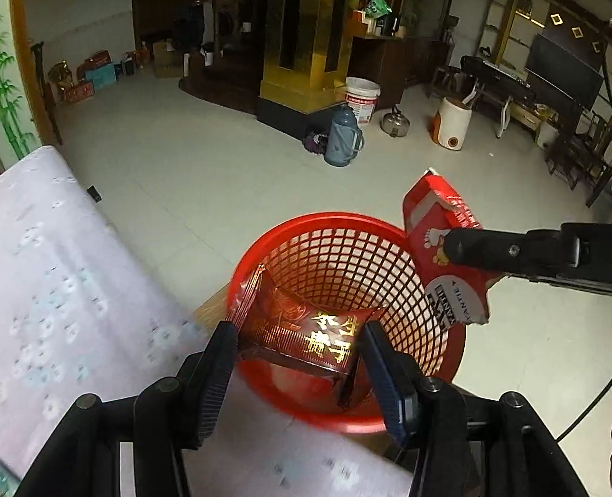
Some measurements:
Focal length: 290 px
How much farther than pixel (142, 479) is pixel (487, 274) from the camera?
About 8.1 cm.

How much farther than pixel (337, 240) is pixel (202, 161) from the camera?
About 135.1 cm.

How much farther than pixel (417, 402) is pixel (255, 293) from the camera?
About 5.7 cm.

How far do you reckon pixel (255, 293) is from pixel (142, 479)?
About 9.1 cm.

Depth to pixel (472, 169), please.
About 199.5 cm.

